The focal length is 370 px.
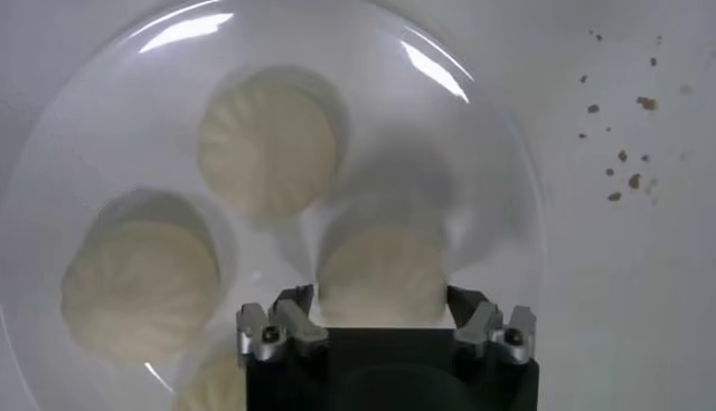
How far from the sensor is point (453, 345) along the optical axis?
15.2 cm

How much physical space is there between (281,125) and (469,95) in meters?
0.117

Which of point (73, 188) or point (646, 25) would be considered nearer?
point (73, 188)

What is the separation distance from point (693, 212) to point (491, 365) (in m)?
0.224

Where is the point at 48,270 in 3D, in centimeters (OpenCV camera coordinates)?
(-18.2, 3.5, 21.3)

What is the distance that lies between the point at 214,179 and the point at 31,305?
128mm

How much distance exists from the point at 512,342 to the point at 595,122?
182 mm

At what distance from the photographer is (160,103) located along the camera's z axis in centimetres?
21.7

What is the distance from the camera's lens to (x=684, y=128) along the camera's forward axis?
0.257 m

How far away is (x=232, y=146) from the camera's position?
0.220m

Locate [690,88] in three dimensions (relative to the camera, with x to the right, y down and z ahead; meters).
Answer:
(0.229, -0.085, 0.257)

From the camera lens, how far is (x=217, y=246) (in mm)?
230

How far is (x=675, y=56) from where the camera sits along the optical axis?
25.5 centimetres

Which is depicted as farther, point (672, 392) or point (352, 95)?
point (672, 392)

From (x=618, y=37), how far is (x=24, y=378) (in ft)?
1.452

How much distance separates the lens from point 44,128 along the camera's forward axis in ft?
0.664

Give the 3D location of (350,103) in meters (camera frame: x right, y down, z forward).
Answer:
(-0.007, -0.067, 0.232)

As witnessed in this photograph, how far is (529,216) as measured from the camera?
0.798ft

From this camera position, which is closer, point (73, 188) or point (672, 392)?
point (73, 188)

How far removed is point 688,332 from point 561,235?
0.390 feet

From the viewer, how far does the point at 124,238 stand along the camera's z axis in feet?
0.676
